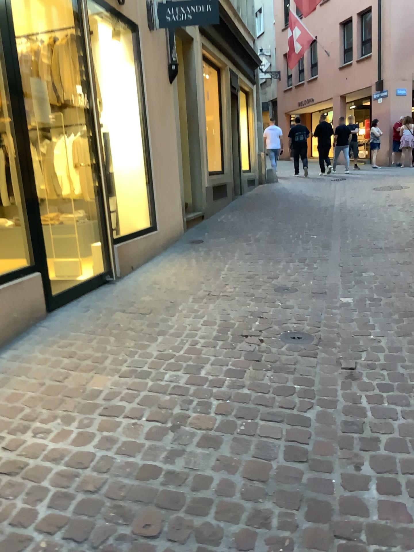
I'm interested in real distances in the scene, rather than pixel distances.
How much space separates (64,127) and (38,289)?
1.44 metres

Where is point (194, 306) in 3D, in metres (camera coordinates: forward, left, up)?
(3.36, 0.09, -0.26)

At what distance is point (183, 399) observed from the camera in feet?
7.12

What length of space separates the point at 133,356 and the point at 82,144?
2144 mm

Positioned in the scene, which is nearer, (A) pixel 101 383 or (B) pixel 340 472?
(B) pixel 340 472

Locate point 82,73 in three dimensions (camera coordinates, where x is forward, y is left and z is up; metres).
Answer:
(3.86, 1.04, 1.65)

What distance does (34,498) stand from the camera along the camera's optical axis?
161cm

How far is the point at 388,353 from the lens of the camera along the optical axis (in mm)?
2449

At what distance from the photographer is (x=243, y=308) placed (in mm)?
3285

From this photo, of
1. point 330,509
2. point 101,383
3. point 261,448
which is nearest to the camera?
point 330,509

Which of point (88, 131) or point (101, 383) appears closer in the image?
point (101, 383)

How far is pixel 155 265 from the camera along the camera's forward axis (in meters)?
4.56

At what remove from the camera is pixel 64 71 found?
146 inches

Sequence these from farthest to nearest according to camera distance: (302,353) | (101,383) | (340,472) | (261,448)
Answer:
(302,353) → (101,383) → (261,448) → (340,472)

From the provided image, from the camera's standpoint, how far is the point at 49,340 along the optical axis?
280 centimetres

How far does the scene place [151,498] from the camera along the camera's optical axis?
1.57 metres

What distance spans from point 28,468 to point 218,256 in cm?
326

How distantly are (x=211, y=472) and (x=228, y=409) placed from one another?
1.35 ft

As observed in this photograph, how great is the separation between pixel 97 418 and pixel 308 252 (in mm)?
3259

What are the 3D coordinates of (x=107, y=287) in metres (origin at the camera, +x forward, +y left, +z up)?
(3.88, 0.83, -0.14)

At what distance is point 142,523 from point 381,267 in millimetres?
3204

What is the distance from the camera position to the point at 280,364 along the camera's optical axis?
2.45 m

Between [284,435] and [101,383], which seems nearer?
[284,435]
